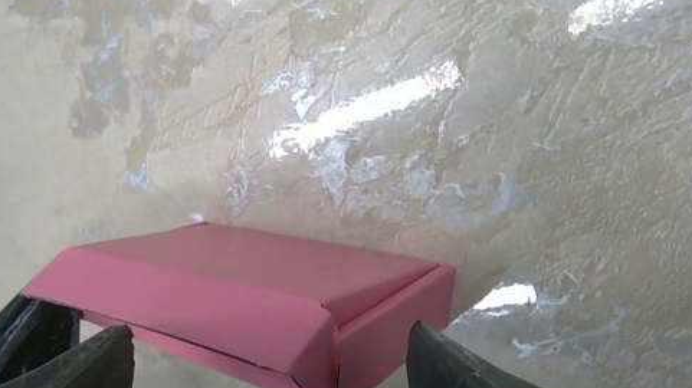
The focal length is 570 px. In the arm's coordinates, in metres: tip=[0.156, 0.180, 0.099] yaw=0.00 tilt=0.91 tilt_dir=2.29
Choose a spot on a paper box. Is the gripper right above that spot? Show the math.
Paper box: at (305, 319)
Spot straight below the gripper: (267, 339)
Offset right in the picture ≈ 0.009 m
Offset up in the picture ≈ 0.006 m
Picture right, in the arm's axes = (cos(yaw), sin(yaw)) = (cos(0.00), sin(0.00)) = (1.000, 0.000)
Picture up, in the arm's axes = (-sin(yaw), cos(yaw)) = (0.000, 1.000)
Move = offset right * picture right + offset up * picture up = 0.009 * (1.000, 0.000) + 0.006 * (0.000, 1.000) = (0.009, 0.006) m
Target = tip + move = (0.156, 0.180) + (0.009, 0.006) = (0.165, 0.186) m
Length of the move = sqrt(0.009^2 + 0.006^2) = 0.011 m
Lined up (within 0.02 m)? 0.011 < 0.02, so yes
